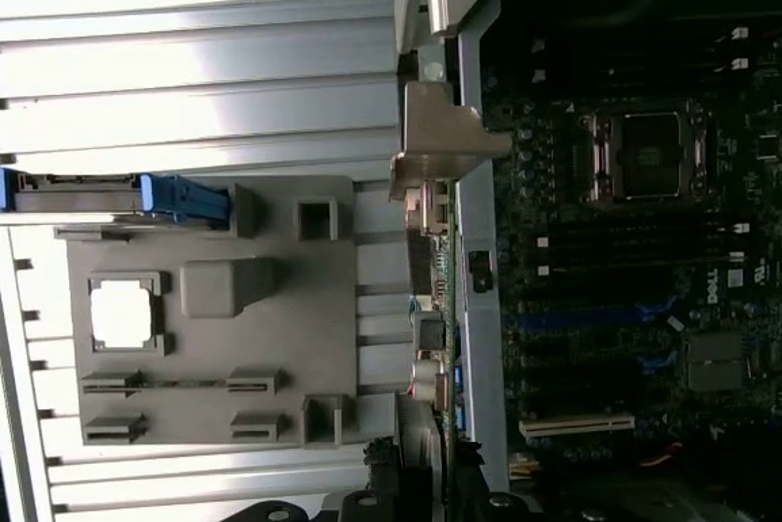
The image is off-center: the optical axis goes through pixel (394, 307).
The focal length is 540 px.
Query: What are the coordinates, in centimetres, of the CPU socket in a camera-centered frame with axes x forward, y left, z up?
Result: (38.7, -18.7, 11.8)
